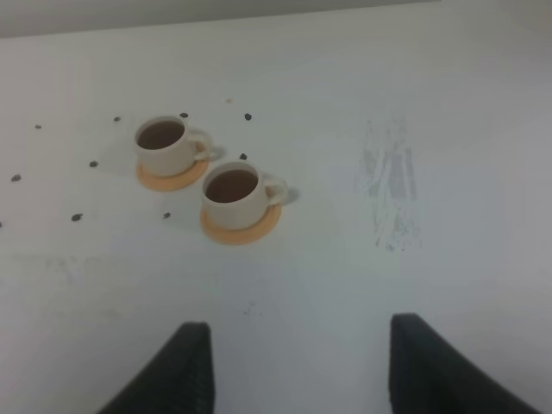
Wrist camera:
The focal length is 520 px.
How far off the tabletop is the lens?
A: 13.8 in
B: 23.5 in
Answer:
A: 13.8 in
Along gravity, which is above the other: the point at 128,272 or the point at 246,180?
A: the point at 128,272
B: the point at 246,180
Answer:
B: the point at 246,180
